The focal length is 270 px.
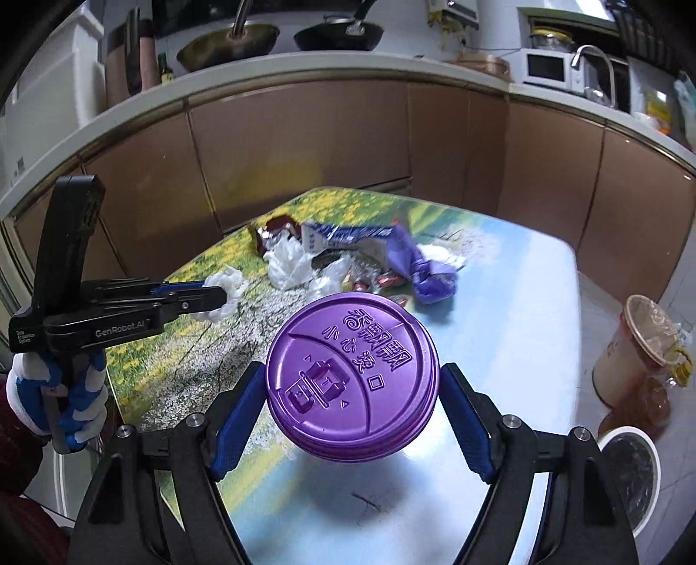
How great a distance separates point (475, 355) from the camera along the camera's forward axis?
0.228m

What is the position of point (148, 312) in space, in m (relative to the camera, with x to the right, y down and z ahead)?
(-0.117, 0.009, 0.122)

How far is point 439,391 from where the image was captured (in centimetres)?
10.3

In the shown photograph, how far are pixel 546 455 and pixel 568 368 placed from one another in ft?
0.686

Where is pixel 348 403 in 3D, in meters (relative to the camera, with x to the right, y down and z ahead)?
(-0.002, 0.041, 0.098)

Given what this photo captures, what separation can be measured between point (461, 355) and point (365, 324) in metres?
0.155

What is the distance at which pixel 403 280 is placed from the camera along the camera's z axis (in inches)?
11.73

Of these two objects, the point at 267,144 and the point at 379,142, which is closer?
the point at 267,144

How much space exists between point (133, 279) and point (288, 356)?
0.179m

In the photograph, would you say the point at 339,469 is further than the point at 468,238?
No

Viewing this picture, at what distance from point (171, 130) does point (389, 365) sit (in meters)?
0.582

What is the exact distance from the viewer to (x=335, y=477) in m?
0.160

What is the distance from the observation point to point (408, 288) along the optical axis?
308 millimetres

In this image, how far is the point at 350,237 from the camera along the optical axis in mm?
326

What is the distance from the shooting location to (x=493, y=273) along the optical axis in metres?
0.314

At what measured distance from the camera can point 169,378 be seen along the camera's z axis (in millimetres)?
233

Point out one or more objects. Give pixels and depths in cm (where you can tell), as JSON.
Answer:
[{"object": "white-rimmed bin", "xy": [631, 465]}, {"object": "purple cup lid", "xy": [353, 374], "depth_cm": 10.4}]

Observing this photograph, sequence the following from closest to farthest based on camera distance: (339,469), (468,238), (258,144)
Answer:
(339,469)
(468,238)
(258,144)
